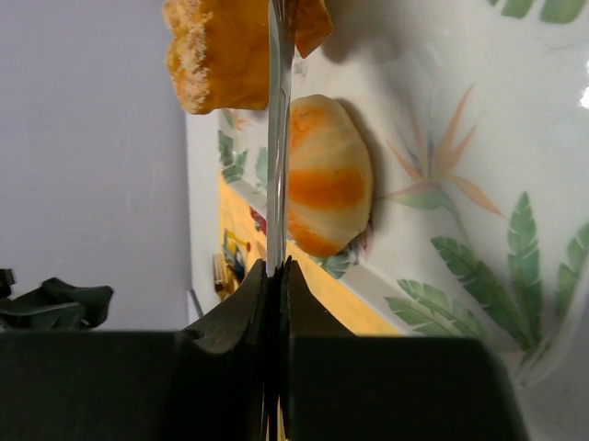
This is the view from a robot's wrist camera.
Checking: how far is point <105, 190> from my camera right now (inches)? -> Maybe 32.0 in.
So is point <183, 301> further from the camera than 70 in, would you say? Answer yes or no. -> no
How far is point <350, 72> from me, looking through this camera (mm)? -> Somewhere near 229 mm.
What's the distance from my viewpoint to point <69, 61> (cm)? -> 69.8 cm, roughly.
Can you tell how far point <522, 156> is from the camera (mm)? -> 141 mm or so.
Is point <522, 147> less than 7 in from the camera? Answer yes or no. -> yes
